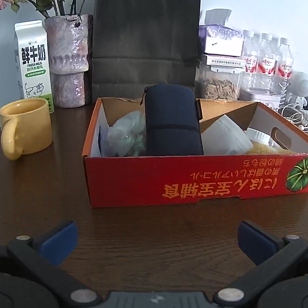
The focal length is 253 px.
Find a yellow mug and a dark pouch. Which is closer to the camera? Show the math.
Yellow mug: at (25, 128), depth: about 37.2 cm
Dark pouch: at (172, 124), depth: about 30.6 cm
Depths: 30.6 < 37.2
Answer: dark pouch
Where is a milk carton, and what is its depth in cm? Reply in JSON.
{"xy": [33, 65], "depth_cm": 49.9}
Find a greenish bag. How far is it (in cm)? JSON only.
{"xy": [126, 134], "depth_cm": 32.2}
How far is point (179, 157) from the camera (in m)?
0.266
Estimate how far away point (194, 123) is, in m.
0.317
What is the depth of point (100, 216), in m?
0.283
